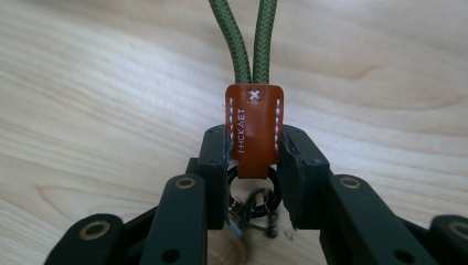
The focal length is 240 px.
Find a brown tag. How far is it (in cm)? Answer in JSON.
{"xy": [254, 99], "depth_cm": 9.0}
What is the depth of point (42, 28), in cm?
14.8
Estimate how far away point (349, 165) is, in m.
0.13
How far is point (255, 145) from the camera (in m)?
0.09
